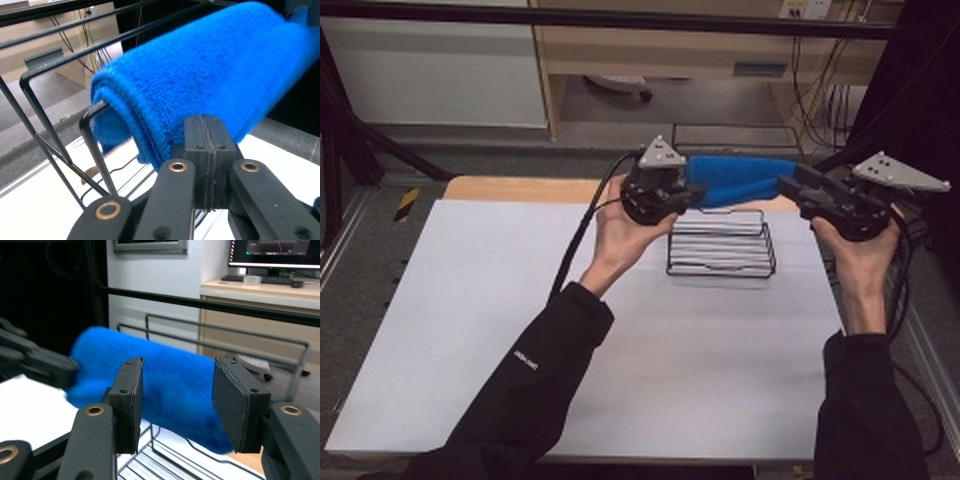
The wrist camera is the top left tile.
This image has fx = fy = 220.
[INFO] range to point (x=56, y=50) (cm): 129.0
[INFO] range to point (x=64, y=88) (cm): 172.3
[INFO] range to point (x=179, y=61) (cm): 11.2
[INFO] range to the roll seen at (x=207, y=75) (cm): 11.8
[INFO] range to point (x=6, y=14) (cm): 78.1
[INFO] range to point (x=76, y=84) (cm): 176.9
